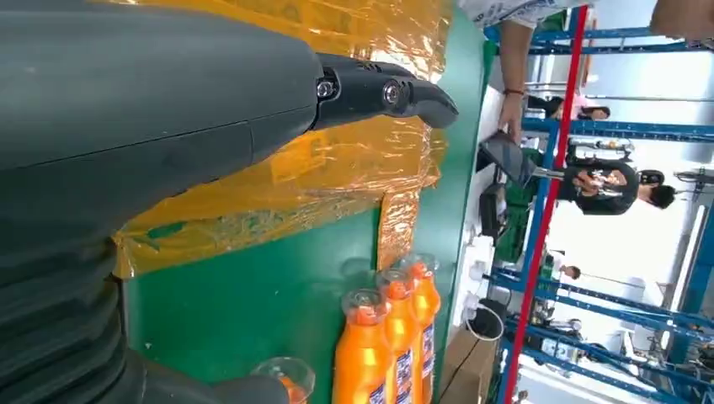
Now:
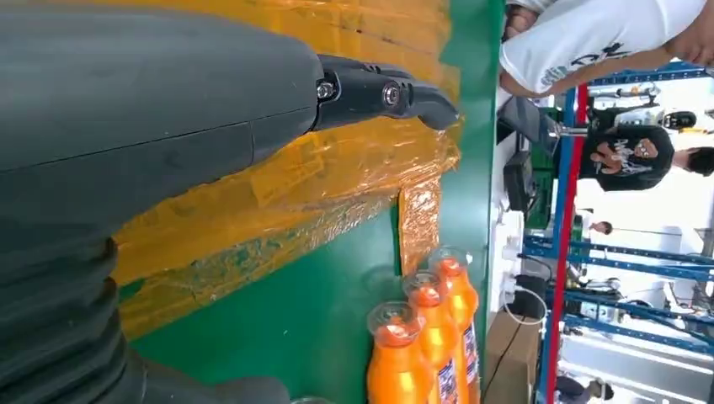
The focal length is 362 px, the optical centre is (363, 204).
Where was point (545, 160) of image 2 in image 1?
[521, 197]
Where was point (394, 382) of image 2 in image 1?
[358, 355]
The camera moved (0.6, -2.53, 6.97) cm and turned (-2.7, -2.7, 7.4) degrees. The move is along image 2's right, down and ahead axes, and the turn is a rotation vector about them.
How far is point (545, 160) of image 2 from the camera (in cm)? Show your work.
In image 1: (521, 197)
Lens distortion: small
Without the rotation = (521, 197) rotated by (2.7, 2.7, -7.4) degrees = (539, 158)
Shift in x = 539 − 545 = -6 px, too small to triangulate
Depth by eye ≈ 219.0 cm
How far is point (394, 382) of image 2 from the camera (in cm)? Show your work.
In image 1: (358, 355)
Lens distortion: small
Without the rotation = (358, 355) rotated by (2.7, 2.7, -7.4) degrees = (393, 334)
Shift in y = 334 − 382 = -48 px
Pixels from centre = 334 − 204 = 130 px
Depth = (focal length × move down − pixels from centre × move ahead) ÷ shift = (362 × (-2.53) − 130 × 6.97) ÷ (-48) = (-915.86 − 906.1) ÷ (-48) = -1821.96 ÷ (-48) = 38.0 cm
